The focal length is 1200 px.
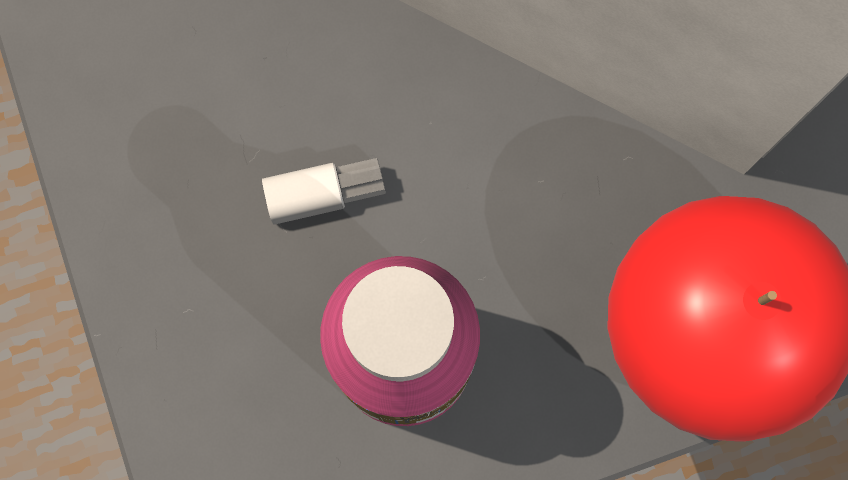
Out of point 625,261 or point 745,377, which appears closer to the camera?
point 745,377

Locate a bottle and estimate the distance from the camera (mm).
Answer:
[400,339], 320 mm

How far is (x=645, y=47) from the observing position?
37.1cm

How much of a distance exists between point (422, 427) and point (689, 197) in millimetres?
124

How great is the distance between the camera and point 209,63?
435mm

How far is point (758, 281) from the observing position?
0.347 meters

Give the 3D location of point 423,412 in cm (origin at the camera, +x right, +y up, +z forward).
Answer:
(0.0, -5.0, 35.0)

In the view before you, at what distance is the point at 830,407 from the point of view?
4.248ft

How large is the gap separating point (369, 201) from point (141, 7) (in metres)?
0.112

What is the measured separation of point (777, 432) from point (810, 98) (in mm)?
101

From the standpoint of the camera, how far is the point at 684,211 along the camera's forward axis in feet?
1.219

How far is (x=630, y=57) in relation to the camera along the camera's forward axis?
38.4cm

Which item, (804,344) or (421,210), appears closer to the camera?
(804,344)

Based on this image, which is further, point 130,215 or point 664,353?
point 130,215

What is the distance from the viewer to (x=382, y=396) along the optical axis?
0.338m

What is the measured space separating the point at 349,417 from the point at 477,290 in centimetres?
6.2

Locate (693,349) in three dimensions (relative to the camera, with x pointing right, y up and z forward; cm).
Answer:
(7.8, -3.2, 34.9)

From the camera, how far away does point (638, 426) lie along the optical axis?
0.409 meters
